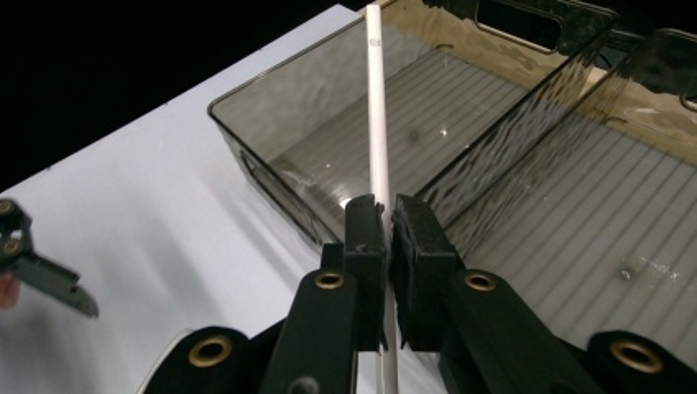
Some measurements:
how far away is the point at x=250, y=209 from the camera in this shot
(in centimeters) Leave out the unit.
28.6
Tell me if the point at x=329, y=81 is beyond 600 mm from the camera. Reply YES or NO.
NO.
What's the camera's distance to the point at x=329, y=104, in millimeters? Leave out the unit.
322
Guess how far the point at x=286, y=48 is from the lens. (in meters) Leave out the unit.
0.413
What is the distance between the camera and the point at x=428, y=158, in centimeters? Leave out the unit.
29.1
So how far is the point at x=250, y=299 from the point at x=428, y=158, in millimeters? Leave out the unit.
173
